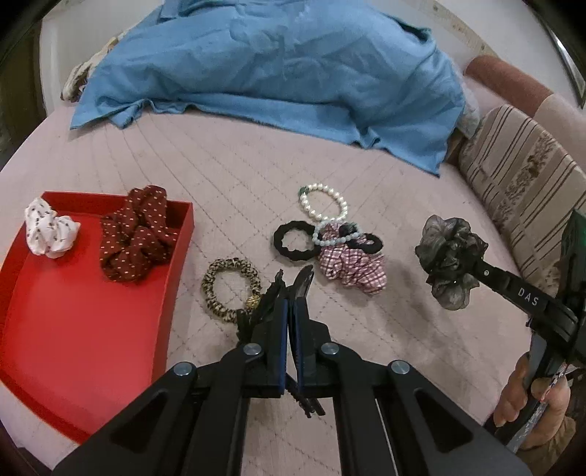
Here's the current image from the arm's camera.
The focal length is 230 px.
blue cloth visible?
Yes
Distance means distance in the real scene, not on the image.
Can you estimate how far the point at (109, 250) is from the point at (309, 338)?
Roughly 18.0 cm.
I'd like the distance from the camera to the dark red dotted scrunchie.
It's roughly 15.8 cm from the lens.
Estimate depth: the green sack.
I can't tell, because I don't see any green sack.
